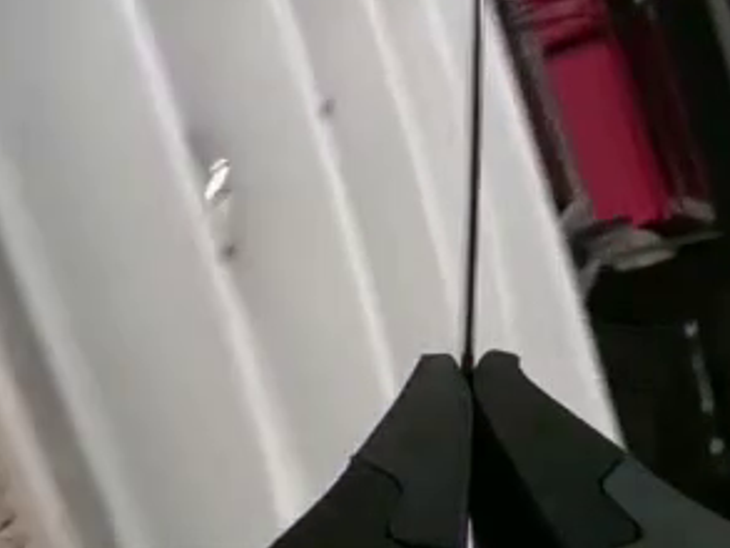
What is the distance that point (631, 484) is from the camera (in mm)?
70

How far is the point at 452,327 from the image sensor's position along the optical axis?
0.277 meters

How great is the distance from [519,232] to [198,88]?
0.667ft

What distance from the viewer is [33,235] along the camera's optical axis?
0.159 m

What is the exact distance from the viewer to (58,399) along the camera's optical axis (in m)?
0.162

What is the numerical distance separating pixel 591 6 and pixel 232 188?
2116 millimetres

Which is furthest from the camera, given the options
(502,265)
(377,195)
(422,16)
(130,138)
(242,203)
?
(502,265)

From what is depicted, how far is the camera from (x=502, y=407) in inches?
3.43

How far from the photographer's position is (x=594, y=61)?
2.152m

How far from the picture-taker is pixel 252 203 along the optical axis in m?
0.201

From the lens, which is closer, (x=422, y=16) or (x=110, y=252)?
(x=110, y=252)

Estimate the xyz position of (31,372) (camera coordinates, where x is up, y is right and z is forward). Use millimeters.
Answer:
(-19, -65, 159)

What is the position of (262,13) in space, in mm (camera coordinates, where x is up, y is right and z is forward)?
(62, -24, 191)

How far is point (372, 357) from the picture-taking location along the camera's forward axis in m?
0.215

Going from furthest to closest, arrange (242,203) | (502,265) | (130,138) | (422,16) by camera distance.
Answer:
(502,265) → (422,16) → (242,203) → (130,138)

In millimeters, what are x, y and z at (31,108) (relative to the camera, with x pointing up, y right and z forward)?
(31, -62, 149)

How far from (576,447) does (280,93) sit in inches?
5.52

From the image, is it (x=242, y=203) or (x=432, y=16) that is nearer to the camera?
(x=242, y=203)

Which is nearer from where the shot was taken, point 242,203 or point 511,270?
point 242,203

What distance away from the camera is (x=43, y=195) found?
155 mm

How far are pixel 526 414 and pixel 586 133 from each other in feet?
7.432

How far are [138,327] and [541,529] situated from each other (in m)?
0.106

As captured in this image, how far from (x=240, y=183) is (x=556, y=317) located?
207 millimetres
